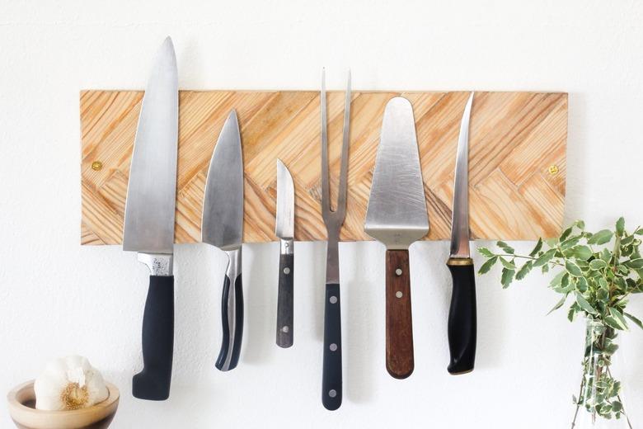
the chef's knife located at <155, 220> observed depth	32.3 in.
depth at the glass vase	31.5 in.
estimated depth of the white garlic	30.2 in.
